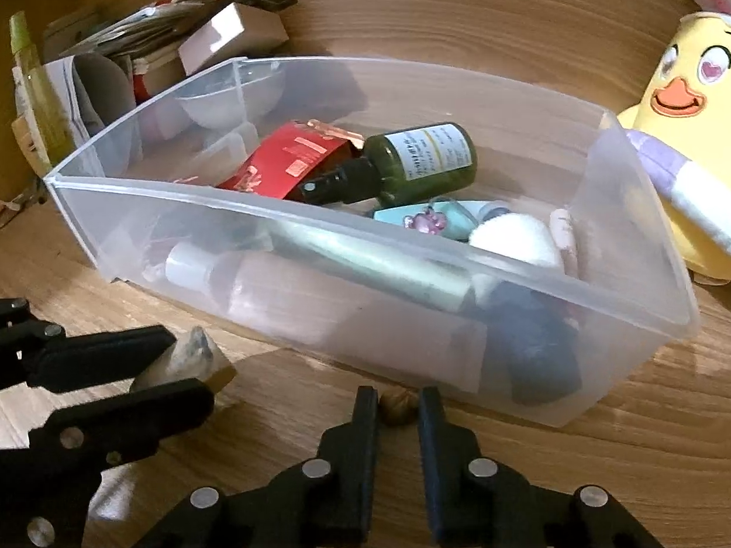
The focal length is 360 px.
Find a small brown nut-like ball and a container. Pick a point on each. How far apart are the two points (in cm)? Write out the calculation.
Small brown nut-like ball: pixel (398, 406), depth: about 12.7 cm
Container: pixel (351, 312), depth: about 10.8 cm
Offset across the image: about 3.7 cm
Depth offset = 12.7 - 10.8 = 1.9 cm
Total distance = sqrt(offset across the image^2 + depth offset^2) = sqrt(3.7^2 + 1.9^2) = 4.2 cm
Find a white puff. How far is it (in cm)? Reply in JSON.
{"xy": [517, 241], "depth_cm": 13.1}
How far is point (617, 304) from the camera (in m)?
0.068
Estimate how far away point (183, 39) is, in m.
0.211
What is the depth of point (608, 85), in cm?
21.6
